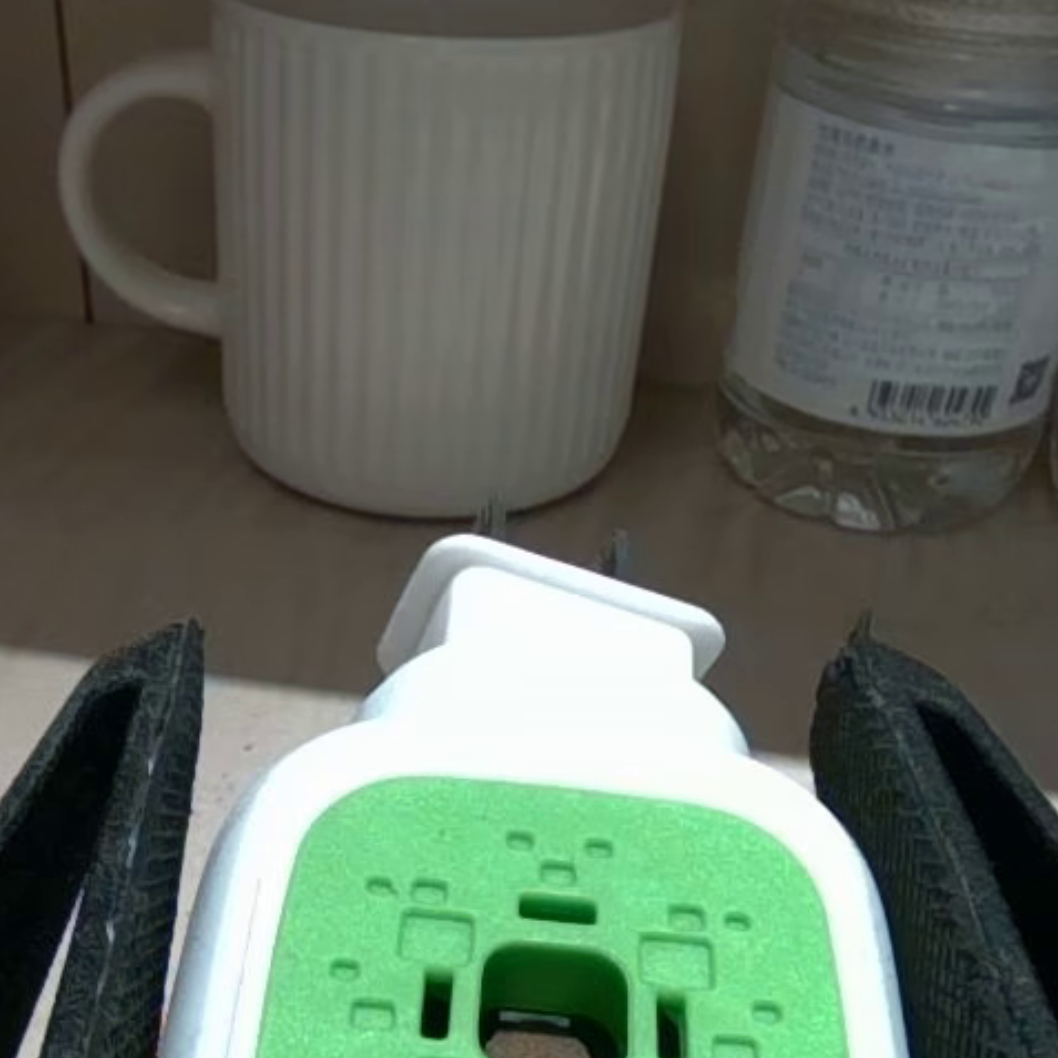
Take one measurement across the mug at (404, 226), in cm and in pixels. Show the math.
True span ≈ 13.1 cm
Edges: (60, 180), (649, 260)
Span in pixels = √((649 - 60)² + (260 - 180)²) = 594 px
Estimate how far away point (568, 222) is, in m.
0.29
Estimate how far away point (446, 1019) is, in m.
0.08
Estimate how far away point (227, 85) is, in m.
0.28
